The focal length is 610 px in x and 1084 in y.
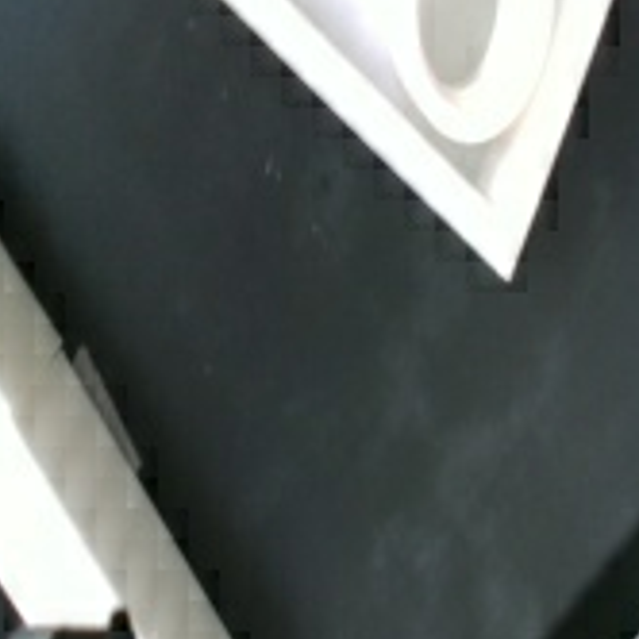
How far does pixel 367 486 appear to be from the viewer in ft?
0.574

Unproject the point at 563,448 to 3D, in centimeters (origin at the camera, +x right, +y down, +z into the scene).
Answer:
(7.1, 2.1, 17.2)

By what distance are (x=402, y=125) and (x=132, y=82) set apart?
0.072 meters

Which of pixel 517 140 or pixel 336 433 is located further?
pixel 336 433

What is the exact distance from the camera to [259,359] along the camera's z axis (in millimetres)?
169

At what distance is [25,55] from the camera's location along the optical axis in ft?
0.518

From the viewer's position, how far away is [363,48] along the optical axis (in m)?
0.152

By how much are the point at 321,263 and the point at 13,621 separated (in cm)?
10.9

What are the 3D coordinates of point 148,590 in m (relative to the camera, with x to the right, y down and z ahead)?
(-0.044, 0.040, 0.159)

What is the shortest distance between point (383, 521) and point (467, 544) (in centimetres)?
2.6

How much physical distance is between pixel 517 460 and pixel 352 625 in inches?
2.22

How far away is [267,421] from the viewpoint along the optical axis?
0.172 m

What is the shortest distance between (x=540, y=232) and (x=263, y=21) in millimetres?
83

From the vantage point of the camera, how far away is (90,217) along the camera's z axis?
164 millimetres

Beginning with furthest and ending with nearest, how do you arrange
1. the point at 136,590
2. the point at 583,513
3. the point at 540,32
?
the point at 583,513, the point at 136,590, the point at 540,32

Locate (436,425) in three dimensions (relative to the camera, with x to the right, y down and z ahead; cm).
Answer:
(3.4, 1.7, 17.2)

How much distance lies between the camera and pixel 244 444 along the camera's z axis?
0.174m

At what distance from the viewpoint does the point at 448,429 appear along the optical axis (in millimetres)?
172

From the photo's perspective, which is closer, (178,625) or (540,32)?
(540,32)

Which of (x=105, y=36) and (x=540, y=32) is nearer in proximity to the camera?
(x=540, y=32)

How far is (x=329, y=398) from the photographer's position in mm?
171

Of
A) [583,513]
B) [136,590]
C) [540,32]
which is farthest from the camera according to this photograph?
[583,513]

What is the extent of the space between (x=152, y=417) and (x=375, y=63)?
0.082m
